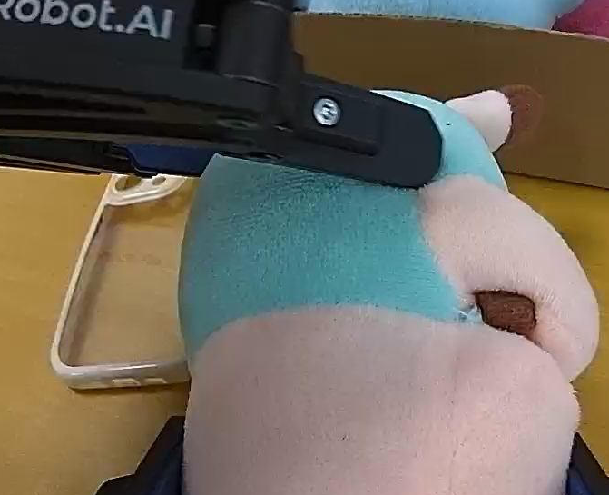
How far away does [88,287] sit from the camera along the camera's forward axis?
0.736 feet

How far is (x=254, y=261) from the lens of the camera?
0.114 metres

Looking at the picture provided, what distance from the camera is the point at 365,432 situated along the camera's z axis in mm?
92

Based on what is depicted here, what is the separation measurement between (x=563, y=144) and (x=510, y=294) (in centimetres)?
12.8

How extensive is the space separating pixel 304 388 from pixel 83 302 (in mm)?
152

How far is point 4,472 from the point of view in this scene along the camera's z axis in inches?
6.58

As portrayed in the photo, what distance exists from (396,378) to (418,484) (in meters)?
0.020

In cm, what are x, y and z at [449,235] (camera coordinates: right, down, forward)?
(3.0, -0.3, 11.2)

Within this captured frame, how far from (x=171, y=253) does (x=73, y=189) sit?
9.6 cm

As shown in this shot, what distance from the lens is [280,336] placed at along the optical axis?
0.104 metres

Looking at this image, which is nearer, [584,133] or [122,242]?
[584,133]

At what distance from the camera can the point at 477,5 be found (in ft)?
0.742

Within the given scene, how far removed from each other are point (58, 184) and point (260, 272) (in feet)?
0.737

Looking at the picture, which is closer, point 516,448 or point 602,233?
point 516,448

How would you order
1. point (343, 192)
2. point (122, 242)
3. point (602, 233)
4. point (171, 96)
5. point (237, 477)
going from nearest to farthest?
point (171, 96) < point (237, 477) < point (343, 192) < point (602, 233) < point (122, 242)

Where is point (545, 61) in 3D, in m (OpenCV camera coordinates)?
(0.090, -0.072, 0.190)

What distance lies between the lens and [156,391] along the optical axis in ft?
0.607

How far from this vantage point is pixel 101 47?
6.7 centimetres

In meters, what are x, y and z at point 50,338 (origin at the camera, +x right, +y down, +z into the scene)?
(-0.105, 0.036, 0.211)

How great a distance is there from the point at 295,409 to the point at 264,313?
0.067 feet

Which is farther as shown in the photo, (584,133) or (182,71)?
(584,133)

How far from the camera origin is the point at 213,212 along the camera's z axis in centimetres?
12.4

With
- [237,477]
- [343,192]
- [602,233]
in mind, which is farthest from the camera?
[602,233]
